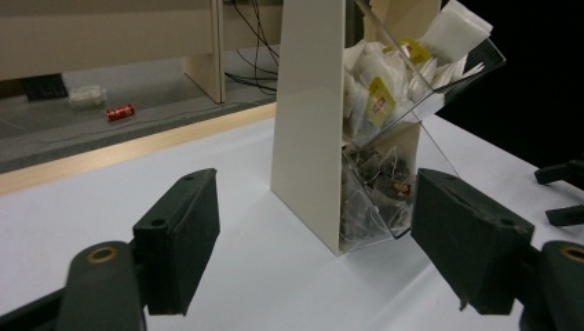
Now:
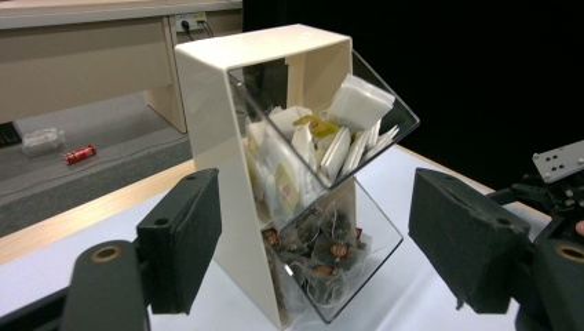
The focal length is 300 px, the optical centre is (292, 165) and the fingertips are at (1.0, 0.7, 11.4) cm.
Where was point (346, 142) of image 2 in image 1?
[432, 73]
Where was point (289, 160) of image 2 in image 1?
[389, 73]
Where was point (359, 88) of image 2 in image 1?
[459, 13]
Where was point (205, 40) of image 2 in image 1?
out of view
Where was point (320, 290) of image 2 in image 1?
[387, 213]
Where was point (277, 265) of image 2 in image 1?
[348, 188]
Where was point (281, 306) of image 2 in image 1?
[342, 231]
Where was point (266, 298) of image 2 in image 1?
[327, 224]
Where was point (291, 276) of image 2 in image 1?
[363, 195]
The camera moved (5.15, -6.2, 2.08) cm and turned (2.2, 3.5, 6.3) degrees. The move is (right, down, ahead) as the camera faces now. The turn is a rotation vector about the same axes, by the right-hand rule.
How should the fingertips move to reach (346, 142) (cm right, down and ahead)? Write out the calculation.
Same point in image 1: (432, 73)
Lens distortion: small
Corrected for the turn = (432, 73) rotated by (-2.2, -3.5, -6.3) degrees = (399, 74)
Disparity in y = 74 - 142 = -68 px
Pixels from centre = 74 - 165 = -91 px
Depth = (focal length · move down - pixels from centre · move ahead) / disparity = (300 · (-6.2) - (-91) · 2.08) / (-68) = (-1860 - (-189.28)) / (-68) = -1670.72 / (-68) = 24.6 cm
Right of the camera = (x - centre x) · depth / focal length = (346 - 292) · 24.6 / 300 = 4.4 cm
Down from the camera = (y - centre y) · depth / focal length = (142 - 165) · 24.6 / 300 = -1.9 cm
From the fingertips = (right, down, depth) - fingertips = (4.4, -1.9, 24.6) - (1.0, 0.7, 11.4) = (3.4, -2.6, 13.2) cm
Is that point where the fingertips would close? no
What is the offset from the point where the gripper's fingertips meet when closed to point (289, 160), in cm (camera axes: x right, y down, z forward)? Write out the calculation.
Same point in image 1: (389, 73)
Lens distortion: small
Corrected for the turn = (389, 73) rotated by (-2.2, -3.5, -6.3) degrees = (359, 78)
Disparity in y = 78 - 160 = -82 px
Pixels from centre = 78 - 165 = -87 px
Depth = (focal length · move down - pixels from centre · move ahead) / disparity = (300 · (-6.2) - (-87) · 2.08) / (-82) = (-1860 - (-180.96)) / (-82) = -1679.04 / (-82) = 20.5 cm
Right of the camera = (x - centre x) · depth / focal length = (289 - 292) · 20.5 / 300 = -0.2 cm
Down from the camera = (y - centre y) · depth / focal length = (160 - 165) · 20.5 / 300 = -0.3 cm
From the fingertips = (right, down, depth) - fingertips = (-0.2, -0.3, 20.5) - (1.0, 0.7, 11.4) = (-1.2, -1.0, 9.1) cm
Is that point where the fingertips would close? no
